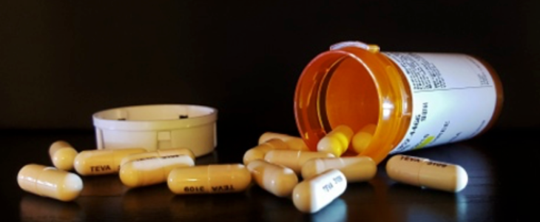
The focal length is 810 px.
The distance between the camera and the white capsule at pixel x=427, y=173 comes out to 20.9 cm.
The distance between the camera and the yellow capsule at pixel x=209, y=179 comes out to 20.8 cm.
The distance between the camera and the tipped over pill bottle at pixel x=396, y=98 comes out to 23.0 cm.
